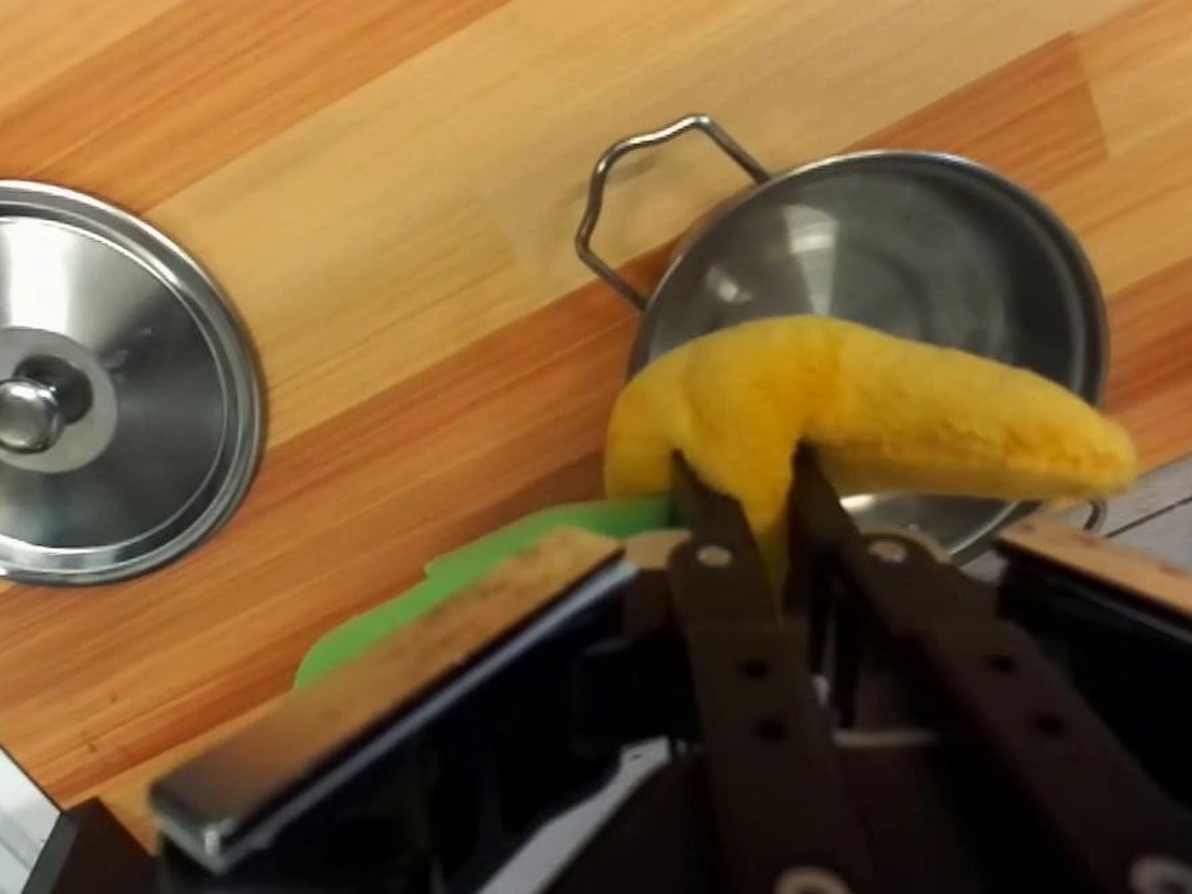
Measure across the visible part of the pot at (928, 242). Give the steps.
Physical size ~ 10.6 cm
Edges: (575, 239), (1092, 271)
Size in the image = sqrt((1092 - 575)**2 + (271 - 239)**2) = 518 px
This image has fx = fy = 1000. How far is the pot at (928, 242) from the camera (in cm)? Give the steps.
Depth = focal length * physical size / size in the image = 1000 * 10.6 / 518 = 20.5 cm
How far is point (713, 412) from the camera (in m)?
0.16
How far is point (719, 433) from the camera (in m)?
0.15
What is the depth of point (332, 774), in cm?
8.5
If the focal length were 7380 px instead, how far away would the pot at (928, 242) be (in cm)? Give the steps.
Depth = focal length * physical size / size in the image = 7380 * 10.6 / 518 = 151.0 cm
